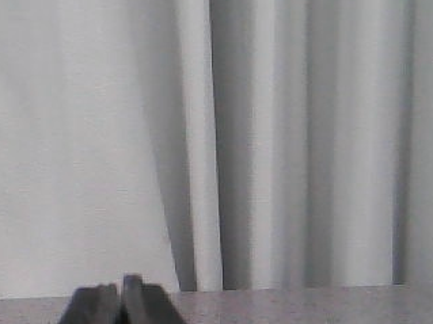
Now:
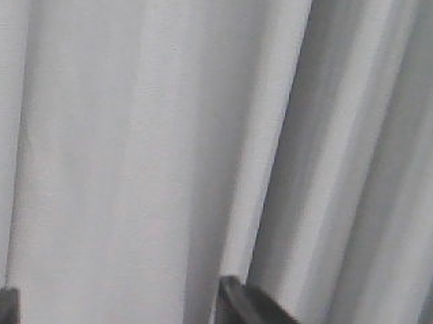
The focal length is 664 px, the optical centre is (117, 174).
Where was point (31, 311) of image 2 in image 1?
[8, 248]
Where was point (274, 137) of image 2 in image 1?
[201, 3]
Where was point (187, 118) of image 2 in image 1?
[113, 2]
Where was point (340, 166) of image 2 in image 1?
[271, 19]
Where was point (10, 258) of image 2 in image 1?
out of view
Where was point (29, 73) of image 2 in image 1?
out of view
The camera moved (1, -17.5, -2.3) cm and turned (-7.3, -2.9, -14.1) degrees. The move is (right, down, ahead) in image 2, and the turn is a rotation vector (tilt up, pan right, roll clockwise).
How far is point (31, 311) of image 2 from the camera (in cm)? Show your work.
In image 1: (8, 248)
Lens distortion: small
With the camera's turn undone = (8, 248) rotated by (7.3, 2.9, 14.1) degrees = (38, 139)
Shift in y = 139 − 311 = -172 px
Pixels from centre = 139 − 174 = -35 px
Depth = (focal length × move down − pixels from centre × move ahead) / shift = (664 × (-17.5) − (-35) × (-2.3)) / (-172) = (-11620 − 80.5) / (-172) = -11700.5 / (-172) = 68.0 cm
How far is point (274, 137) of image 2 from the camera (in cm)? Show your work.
In image 1: (201, 3)
Lens distortion: small
With the camera's turn undone = (201, 3) rotated by (7.3, 2.9, 14.1) degrees = (291, -60)
Shift in y = -60 − 137 = -197 px
Pixels from centre = -60 − 174 = -234 px
Depth = (focal length × move down − pixels from centre × move ahead) / shift = (664 × (-17.5) − (-234) × (-2.3)) / (-197) = (-11620 − 538.2) / (-197) = -12158.2 / (-197) = 61.7 cm
